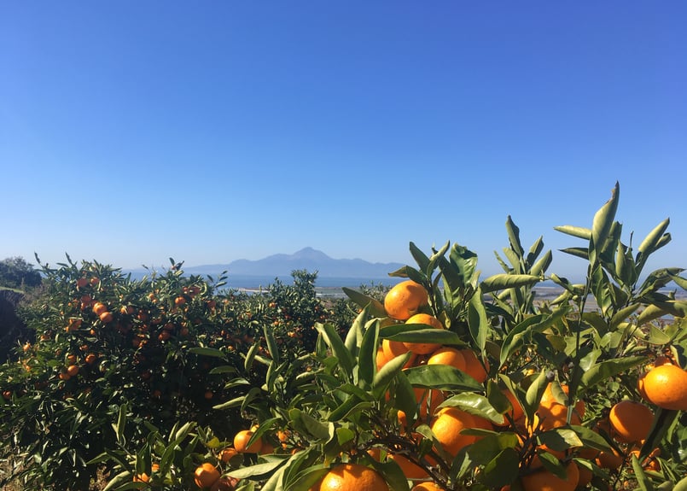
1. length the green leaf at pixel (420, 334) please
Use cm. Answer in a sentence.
The span of the green leaf at pixel (420, 334) along its longest direction is 9.2 cm.
